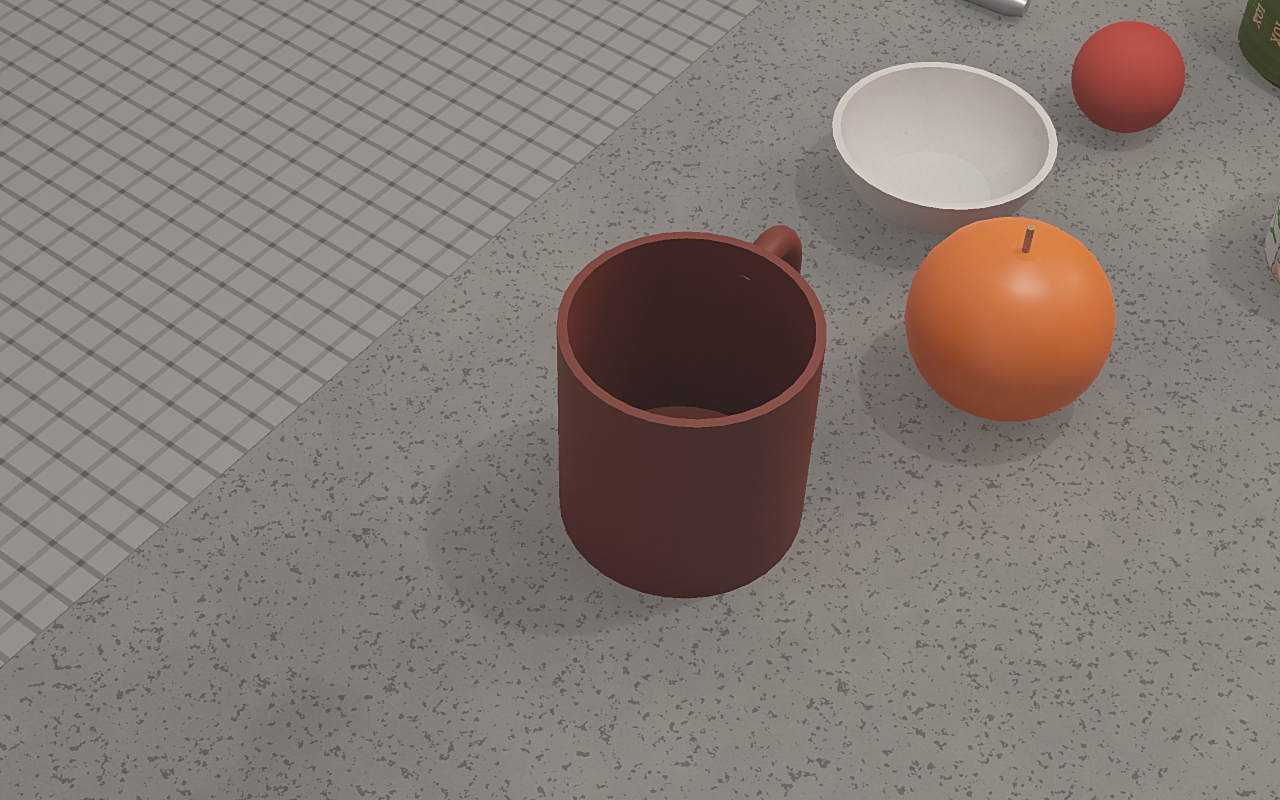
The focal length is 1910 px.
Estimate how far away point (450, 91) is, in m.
1.823
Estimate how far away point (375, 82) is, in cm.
182.9
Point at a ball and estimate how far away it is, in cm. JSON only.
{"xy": [1128, 76], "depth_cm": 71.8}
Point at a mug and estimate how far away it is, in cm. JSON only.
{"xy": [688, 362], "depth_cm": 62.8}
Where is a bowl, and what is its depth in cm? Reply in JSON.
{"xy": [942, 145], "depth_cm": 73.3}
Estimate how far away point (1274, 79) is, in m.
0.762
